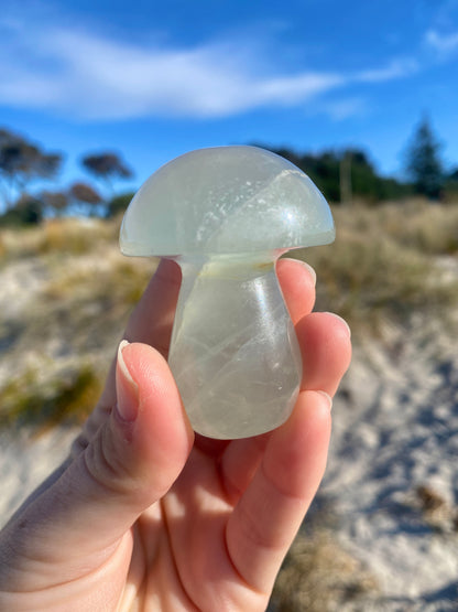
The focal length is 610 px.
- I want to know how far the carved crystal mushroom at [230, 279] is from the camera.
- Approximately 16.2 centimeters.
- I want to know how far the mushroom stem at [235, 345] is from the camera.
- Approximately 16.0 centimeters.
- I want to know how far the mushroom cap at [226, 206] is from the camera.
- Approximately 14.8 centimeters.
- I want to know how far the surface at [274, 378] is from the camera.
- Approximately 16.2 centimeters.
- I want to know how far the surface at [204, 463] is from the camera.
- Approximately 20.8 centimeters.
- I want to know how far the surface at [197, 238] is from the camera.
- Approximately 14.6 centimeters.
